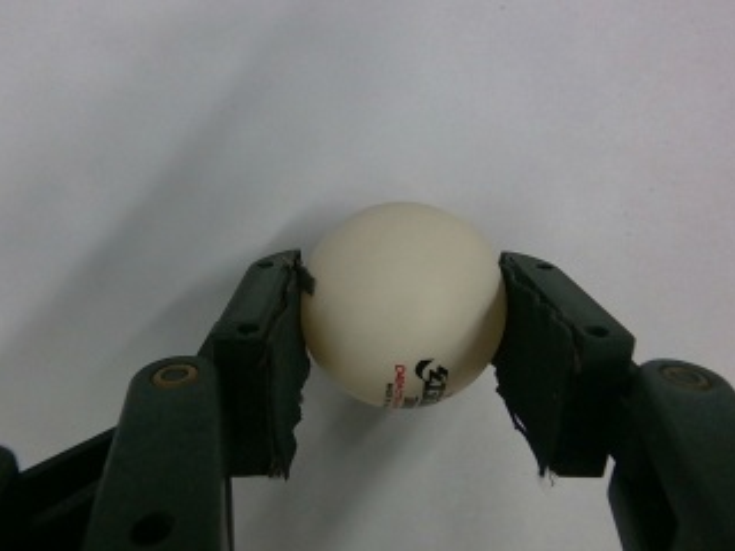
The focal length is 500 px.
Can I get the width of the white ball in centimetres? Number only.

3.3

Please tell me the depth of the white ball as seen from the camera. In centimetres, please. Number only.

7.3

